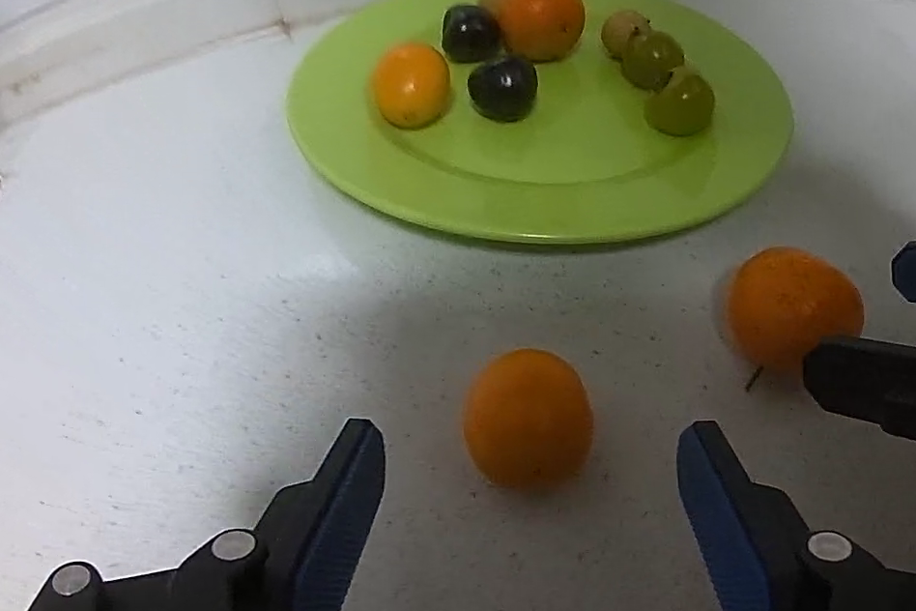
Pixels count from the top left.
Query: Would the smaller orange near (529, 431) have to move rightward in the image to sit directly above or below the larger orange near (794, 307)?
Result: yes
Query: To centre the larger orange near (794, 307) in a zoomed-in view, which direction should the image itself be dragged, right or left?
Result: left
